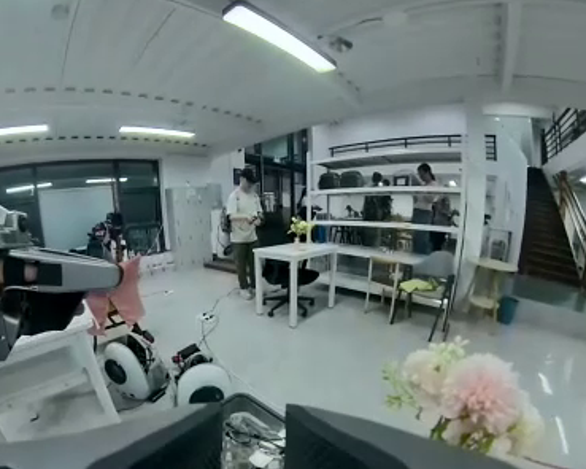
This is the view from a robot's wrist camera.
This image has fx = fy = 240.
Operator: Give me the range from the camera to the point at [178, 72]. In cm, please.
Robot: About 243 cm.
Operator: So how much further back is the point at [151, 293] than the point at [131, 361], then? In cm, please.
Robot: Around 218 cm deeper.
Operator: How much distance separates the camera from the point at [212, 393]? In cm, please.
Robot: Somewhere near 91 cm.
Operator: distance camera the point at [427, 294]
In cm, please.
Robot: The camera is 207 cm from the point at [427, 294].
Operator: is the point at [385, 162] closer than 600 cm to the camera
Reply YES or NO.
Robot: YES
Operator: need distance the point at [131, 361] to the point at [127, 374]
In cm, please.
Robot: It's about 9 cm.
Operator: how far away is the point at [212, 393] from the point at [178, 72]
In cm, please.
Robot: The distance is about 319 cm.
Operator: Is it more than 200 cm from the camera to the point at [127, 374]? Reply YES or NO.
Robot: NO
